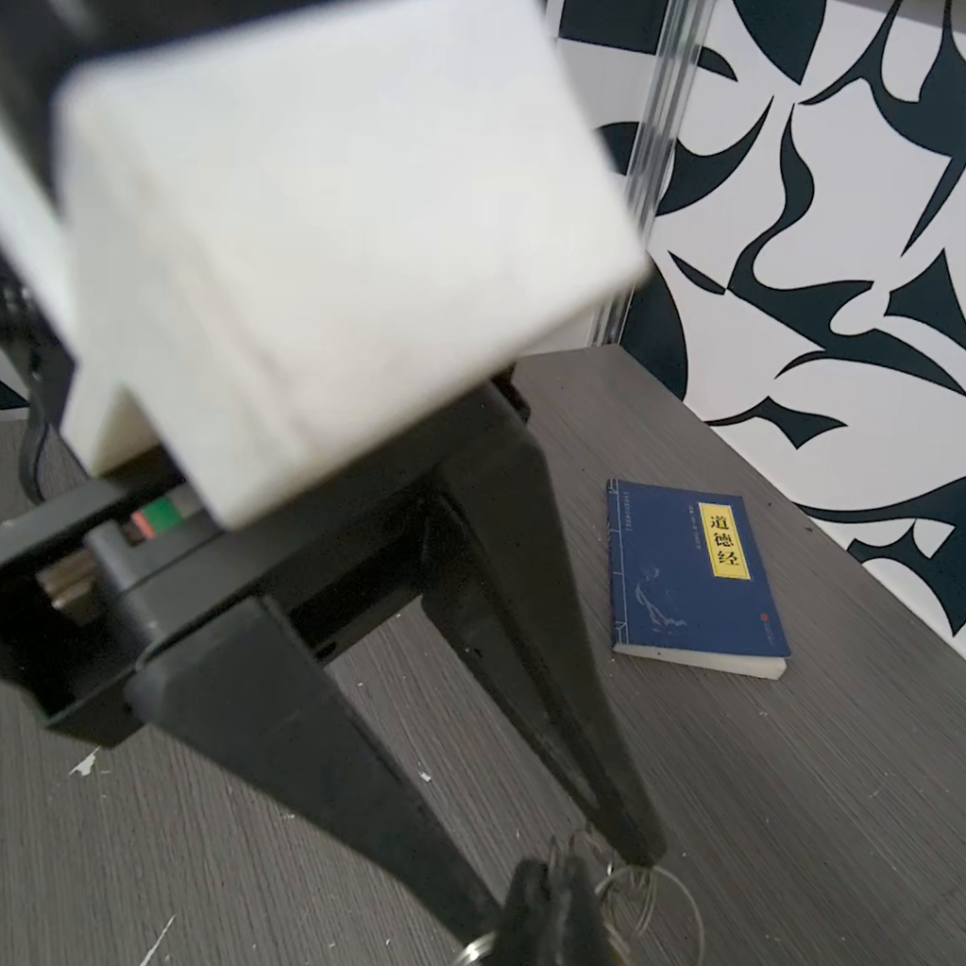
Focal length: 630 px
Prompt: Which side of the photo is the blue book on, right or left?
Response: right

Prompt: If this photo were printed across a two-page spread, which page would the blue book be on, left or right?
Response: right

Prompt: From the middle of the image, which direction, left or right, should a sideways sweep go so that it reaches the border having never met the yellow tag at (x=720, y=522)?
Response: left

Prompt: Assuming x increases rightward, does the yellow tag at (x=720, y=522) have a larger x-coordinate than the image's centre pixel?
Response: yes

